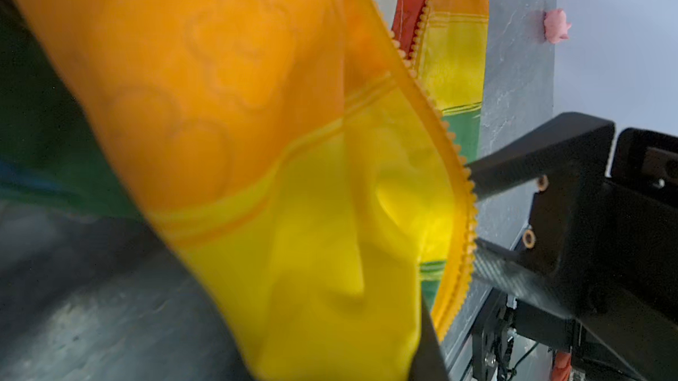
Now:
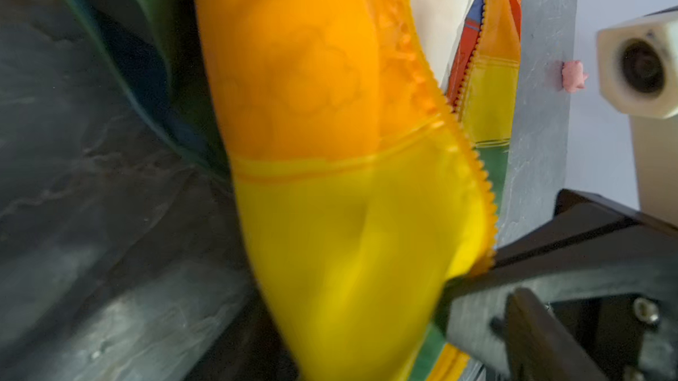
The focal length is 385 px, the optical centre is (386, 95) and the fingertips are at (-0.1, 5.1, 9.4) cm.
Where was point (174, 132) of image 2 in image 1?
out of view
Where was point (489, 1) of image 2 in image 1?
out of view
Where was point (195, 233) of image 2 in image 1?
[36, 276]
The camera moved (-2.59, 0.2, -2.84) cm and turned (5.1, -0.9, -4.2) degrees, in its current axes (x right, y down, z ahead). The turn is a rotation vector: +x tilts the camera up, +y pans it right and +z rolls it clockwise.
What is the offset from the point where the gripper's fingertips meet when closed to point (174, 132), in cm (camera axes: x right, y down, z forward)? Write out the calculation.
Same point in image 1: out of view, so can't triangulate
Depth by eye ≈ 9.6 cm
Right of the camera = (x − centre x) × depth ÷ focal length = (174 − 386) × 9.6 ÷ 385 = -5.3 cm
Down from the camera = (y − centre y) × depth ÷ focal length = (132 − 95) × 9.6 ÷ 385 = 0.9 cm
From the fingertips = (right, down, depth) − fingertips = (-5.3, 0.9, 9.6) − (-0.1, 5.1, 9.4) = (-5.2, -4.2, 0.2) cm
Is that point where the fingertips would close? no
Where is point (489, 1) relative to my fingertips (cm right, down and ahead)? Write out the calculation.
Same point in image 1: out of view, so can't triangulate
Depth by eye ≈ 22.7 cm
Right of the camera ≈ 6.0 cm
Down from the camera ≈ -5.2 cm
From the fingertips = (right, down, depth) − fingertips = (6.0, -5.2, 22.7) − (-0.1, 5.1, 9.4) = (6.1, -10.3, 13.3) cm
Is that point where the fingertips would close? no
